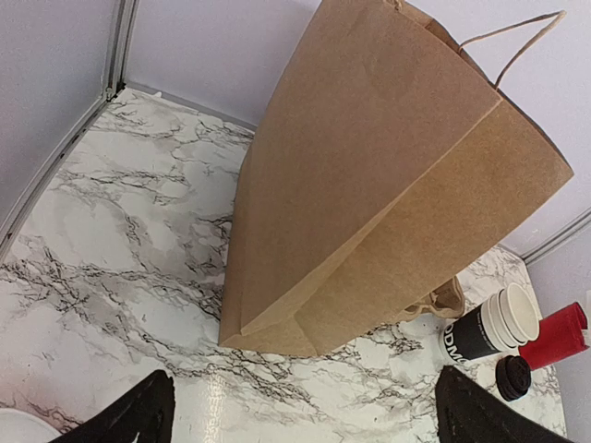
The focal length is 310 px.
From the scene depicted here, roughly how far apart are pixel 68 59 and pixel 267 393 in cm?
48.5

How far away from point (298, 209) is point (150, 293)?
0.642 ft

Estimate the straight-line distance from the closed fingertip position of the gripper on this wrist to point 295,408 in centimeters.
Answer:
24.2

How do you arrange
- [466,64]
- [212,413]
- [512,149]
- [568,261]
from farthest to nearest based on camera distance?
1. [568,261]
2. [212,413]
3. [512,149]
4. [466,64]

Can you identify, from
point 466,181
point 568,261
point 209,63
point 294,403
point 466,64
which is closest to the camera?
point 466,64

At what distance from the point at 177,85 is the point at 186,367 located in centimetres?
45.2

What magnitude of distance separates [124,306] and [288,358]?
0.183 meters

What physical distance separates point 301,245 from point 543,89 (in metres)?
0.581

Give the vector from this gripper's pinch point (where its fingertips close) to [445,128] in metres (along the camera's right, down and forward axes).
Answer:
(0.053, -0.090, 0.011)

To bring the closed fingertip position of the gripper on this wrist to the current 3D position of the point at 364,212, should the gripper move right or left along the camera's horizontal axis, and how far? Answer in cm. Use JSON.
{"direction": "right", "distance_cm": 2.8}

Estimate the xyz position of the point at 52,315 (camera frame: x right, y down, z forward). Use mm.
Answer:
(-240, 85, 226)

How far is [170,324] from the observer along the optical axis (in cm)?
28.4

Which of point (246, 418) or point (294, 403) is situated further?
point (294, 403)

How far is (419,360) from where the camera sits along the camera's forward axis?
1.319 ft

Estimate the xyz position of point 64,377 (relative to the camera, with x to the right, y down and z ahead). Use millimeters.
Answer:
(-215, 136, 204)

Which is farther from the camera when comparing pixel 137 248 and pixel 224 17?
pixel 224 17

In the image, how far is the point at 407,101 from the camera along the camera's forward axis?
12.5 centimetres

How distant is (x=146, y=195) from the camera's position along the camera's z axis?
0.351 metres

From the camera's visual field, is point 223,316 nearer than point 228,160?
Yes

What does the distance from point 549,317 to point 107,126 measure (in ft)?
2.942

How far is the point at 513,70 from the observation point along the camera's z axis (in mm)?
411

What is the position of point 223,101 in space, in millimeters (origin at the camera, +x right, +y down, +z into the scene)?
(-138, -222, 507)

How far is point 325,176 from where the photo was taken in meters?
0.180

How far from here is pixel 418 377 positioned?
38.3 centimetres

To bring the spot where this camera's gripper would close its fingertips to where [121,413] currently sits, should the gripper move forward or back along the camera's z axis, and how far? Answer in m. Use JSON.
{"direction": "back", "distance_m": 0.031}

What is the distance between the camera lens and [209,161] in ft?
1.412

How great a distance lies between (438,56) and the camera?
0.356 feet
